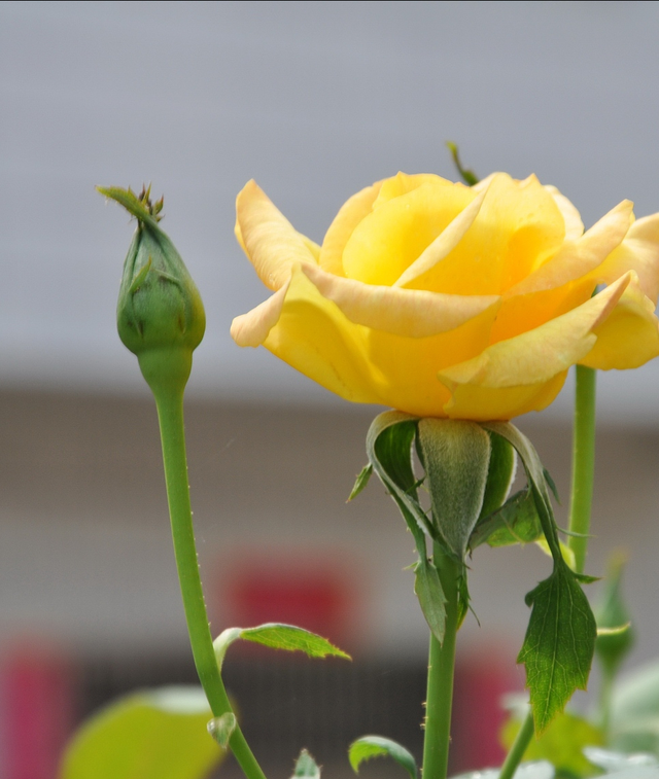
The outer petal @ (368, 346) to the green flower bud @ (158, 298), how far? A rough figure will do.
roughly 5 cm

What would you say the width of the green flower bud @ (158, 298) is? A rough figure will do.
Somewhere near 2 cm.

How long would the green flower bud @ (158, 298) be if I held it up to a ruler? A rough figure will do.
4 cm end to end.

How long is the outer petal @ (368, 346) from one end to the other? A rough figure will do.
5 cm, roughly.

